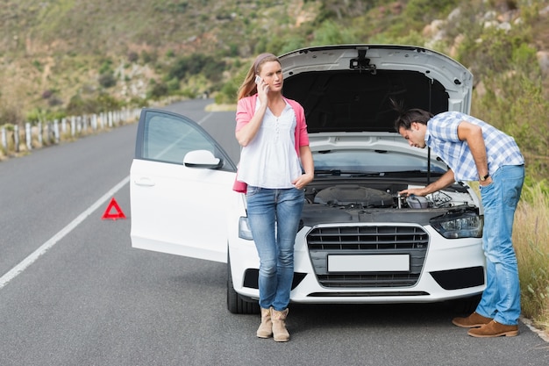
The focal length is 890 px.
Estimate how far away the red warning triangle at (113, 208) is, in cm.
1154.7
